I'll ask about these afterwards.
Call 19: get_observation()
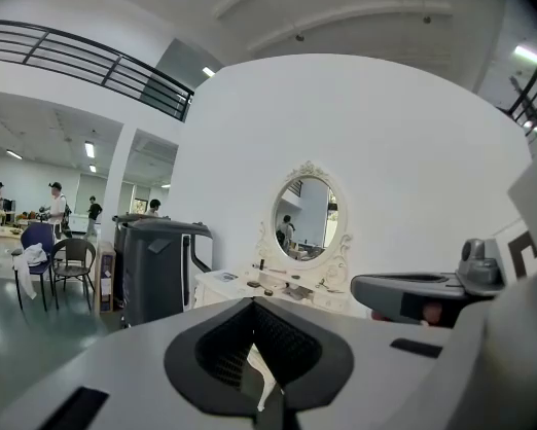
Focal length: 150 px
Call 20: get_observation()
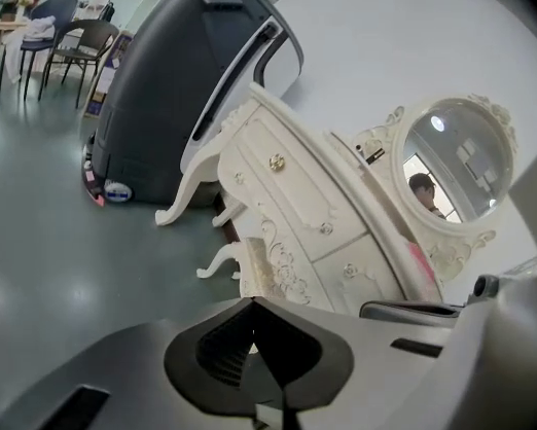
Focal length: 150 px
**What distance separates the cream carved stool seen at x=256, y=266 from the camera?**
Around 1.5 feet.

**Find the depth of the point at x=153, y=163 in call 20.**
Around 1.8 feet.

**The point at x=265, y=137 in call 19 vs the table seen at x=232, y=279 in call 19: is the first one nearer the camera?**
No.

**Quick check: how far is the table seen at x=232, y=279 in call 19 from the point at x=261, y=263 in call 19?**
Around 0.7 feet.

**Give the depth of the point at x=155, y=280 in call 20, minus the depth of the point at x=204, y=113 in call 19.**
-4.9 feet.

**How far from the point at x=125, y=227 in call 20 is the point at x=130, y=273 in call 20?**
Around 0.7 feet.

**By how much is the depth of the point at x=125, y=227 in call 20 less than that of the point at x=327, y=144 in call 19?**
1.4 feet.

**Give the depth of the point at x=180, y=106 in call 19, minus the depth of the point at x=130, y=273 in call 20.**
6.5 feet.

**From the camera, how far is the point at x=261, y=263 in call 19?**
Around 3.2 feet.

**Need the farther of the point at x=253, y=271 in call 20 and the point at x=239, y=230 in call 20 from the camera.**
The point at x=239, y=230 in call 20.

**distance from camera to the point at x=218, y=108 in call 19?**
Around 6.0 feet.

